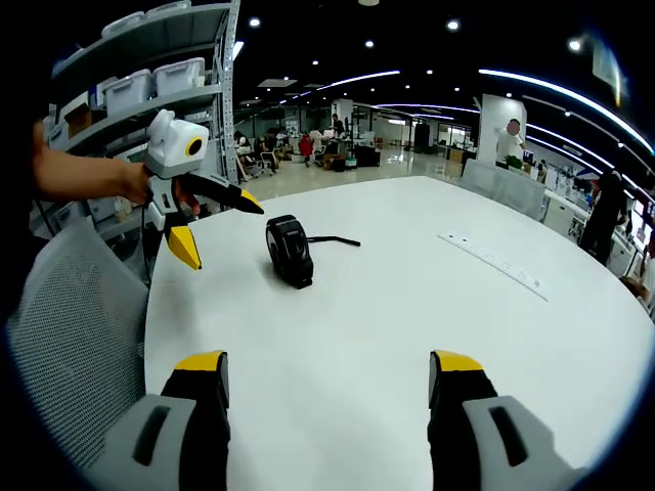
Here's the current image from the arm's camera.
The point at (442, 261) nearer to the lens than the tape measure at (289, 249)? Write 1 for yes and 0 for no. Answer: 0
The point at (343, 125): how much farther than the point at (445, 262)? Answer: 190.8in
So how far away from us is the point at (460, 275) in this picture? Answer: 13.0in
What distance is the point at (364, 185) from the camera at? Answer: 32.0in
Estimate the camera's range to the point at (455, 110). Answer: 164.9in
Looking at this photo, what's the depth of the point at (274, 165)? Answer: 178.2in
